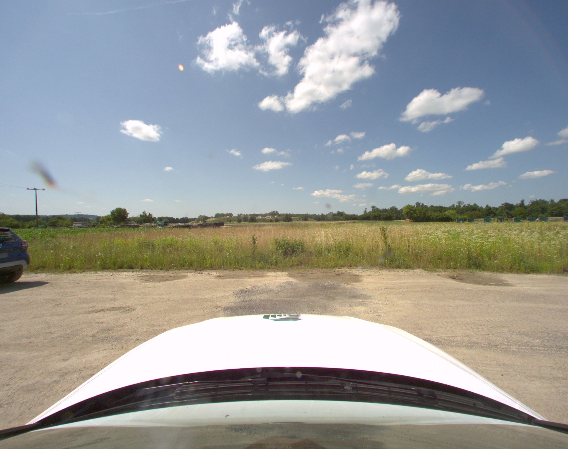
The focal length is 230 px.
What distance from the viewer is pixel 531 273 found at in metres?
6.94

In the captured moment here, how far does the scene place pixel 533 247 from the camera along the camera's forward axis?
800 centimetres

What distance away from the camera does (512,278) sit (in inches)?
250

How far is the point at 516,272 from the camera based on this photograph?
22.9ft

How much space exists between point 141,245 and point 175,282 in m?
6.17

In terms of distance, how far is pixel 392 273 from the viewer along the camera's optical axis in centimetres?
691

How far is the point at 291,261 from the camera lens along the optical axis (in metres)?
8.41

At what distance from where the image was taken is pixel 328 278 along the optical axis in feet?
21.8

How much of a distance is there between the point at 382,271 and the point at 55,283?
31.0 feet

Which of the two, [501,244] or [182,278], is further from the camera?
[501,244]

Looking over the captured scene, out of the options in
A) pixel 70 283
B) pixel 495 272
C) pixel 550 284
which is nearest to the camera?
pixel 550 284

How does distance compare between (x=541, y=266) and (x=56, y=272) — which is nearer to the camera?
(x=541, y=266)

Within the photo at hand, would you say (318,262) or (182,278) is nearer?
(182,278)

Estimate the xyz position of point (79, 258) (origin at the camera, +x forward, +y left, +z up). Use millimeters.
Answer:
(8587, 7787, -1278)

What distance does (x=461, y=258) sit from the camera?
26.3ft

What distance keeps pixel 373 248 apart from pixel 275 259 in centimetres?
374

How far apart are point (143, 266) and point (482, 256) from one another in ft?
37.9

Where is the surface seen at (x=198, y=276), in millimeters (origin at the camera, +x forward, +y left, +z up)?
(7098, 2675, -1586)

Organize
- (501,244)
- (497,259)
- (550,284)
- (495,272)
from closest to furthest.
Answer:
1. (550,284)
2. (495,272)
3. (497,259)
4. (501,244)

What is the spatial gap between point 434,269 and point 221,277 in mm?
6518

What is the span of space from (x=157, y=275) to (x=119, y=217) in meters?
87.8

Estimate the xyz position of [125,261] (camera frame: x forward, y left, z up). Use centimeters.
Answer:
(841, 587, -134)

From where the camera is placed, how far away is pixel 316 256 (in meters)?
8.68
